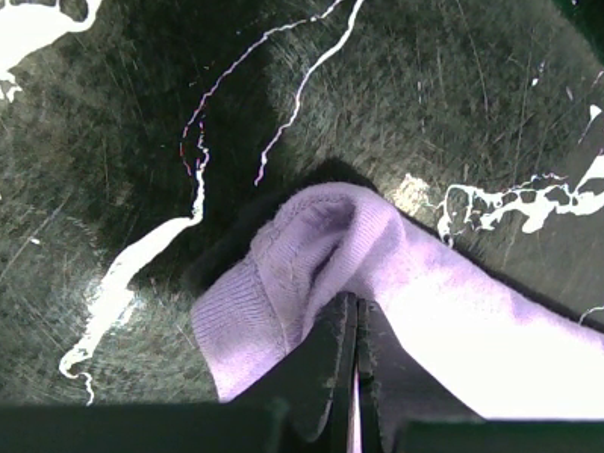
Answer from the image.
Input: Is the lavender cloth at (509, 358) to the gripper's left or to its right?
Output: right
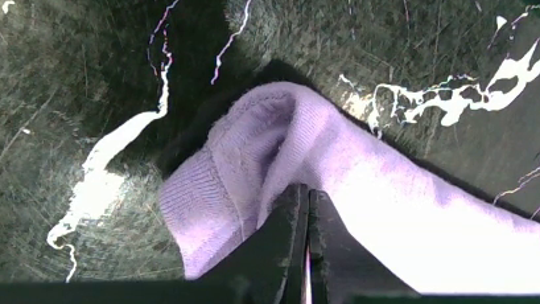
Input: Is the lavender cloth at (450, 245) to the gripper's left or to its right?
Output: right
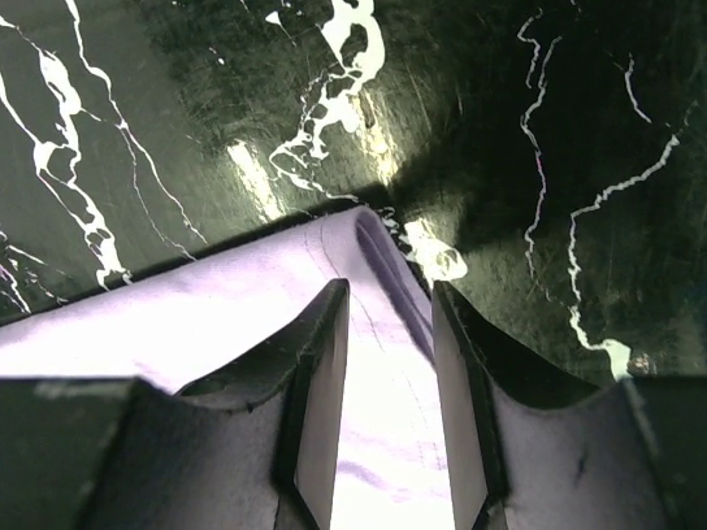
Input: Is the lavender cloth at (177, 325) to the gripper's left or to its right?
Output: left
